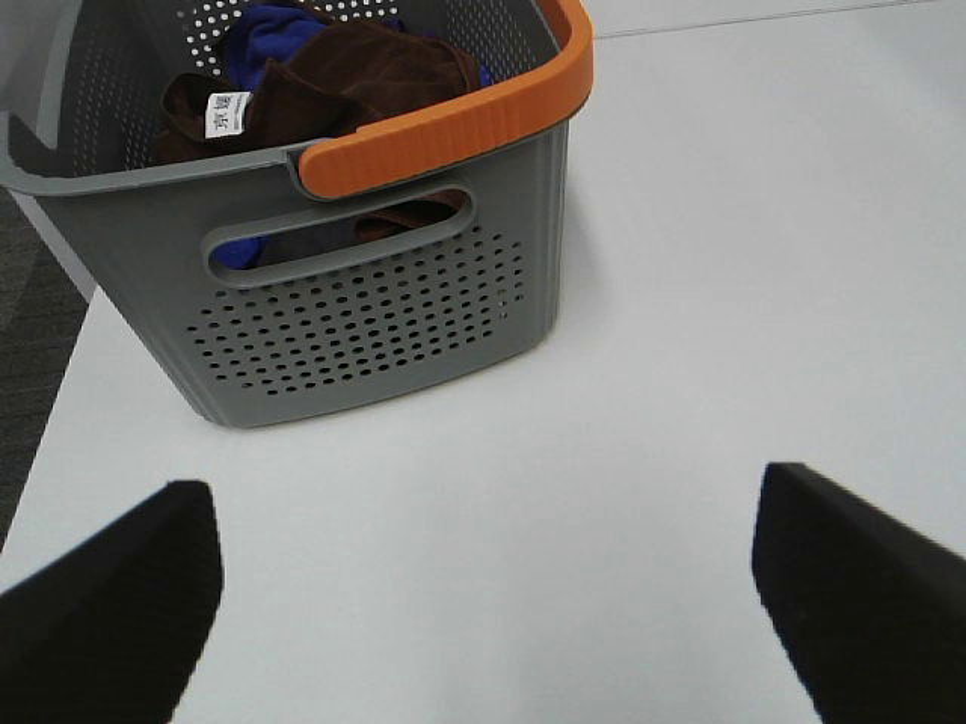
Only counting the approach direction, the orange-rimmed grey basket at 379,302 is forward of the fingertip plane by 25.2 centimetres.
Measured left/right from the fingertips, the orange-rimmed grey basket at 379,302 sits 4.7 centimetres to the left.
